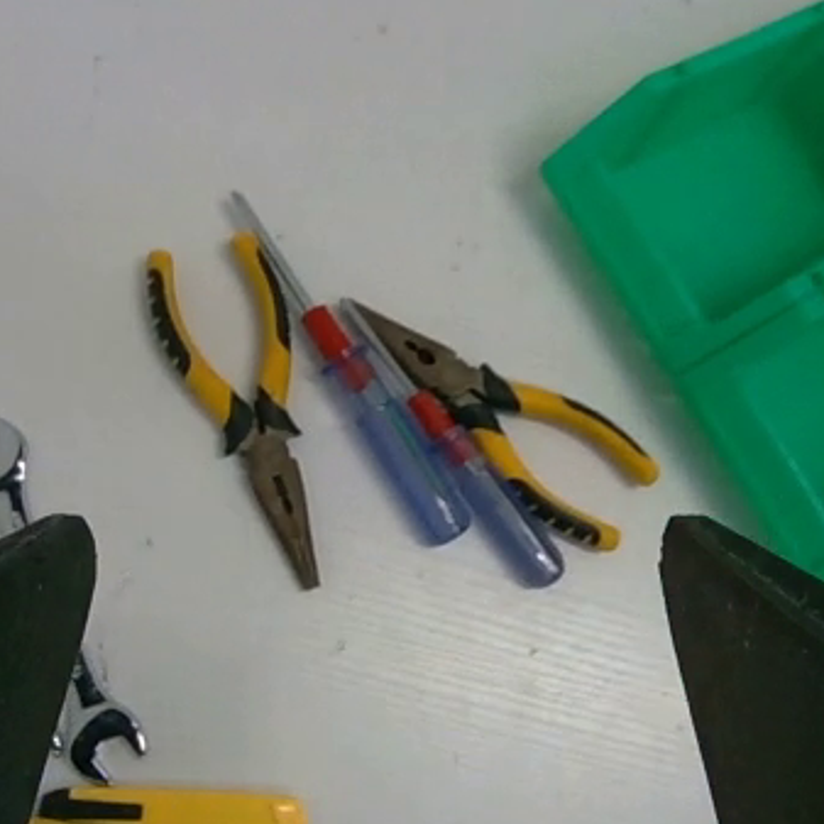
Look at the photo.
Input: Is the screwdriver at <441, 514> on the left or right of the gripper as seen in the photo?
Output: right
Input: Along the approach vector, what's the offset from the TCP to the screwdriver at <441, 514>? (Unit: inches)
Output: 6.0
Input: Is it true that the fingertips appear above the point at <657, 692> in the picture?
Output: yes
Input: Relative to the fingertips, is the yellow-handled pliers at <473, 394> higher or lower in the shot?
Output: higher
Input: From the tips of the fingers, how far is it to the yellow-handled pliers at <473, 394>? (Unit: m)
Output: 0.291
